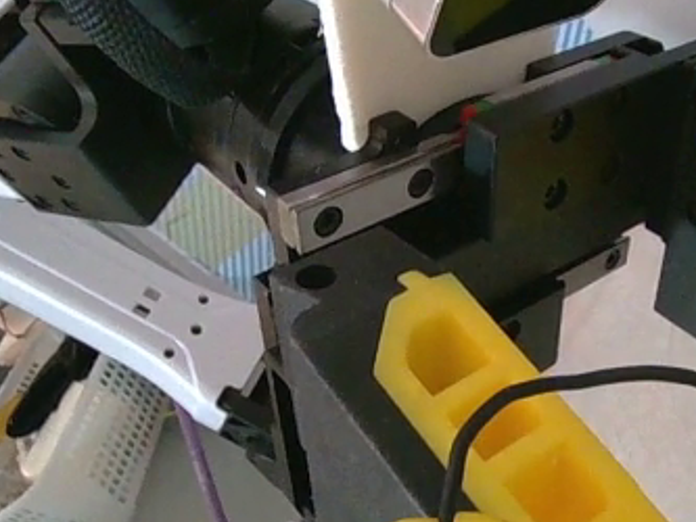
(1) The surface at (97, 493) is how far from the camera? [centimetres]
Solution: It's 75.5 centimeters away.
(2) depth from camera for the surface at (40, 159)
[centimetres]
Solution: I'd estimate 24.0 centimeters.
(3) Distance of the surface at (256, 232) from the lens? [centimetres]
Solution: I'd say 79.4 centimeters.
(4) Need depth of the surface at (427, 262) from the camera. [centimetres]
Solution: About 12.5 centimeters.
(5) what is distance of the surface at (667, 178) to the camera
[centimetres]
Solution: About 17.7 centimeters.
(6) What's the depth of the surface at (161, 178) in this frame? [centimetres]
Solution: That's 24.6 centimeters.
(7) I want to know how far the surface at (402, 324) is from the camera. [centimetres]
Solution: Depth: 11.3 centimeters.
